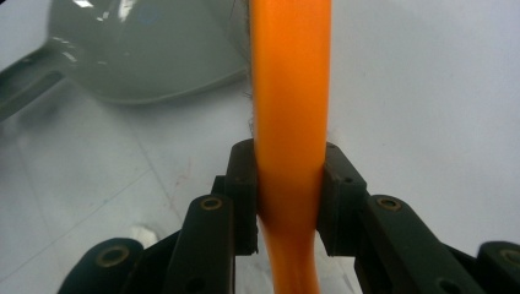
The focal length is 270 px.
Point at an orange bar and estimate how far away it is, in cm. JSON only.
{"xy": [290, 21], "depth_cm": 7.2}
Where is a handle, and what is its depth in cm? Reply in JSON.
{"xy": [31, 76], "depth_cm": 19.2}
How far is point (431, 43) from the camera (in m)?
0.162
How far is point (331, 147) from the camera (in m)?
0.103
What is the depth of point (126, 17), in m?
0.224
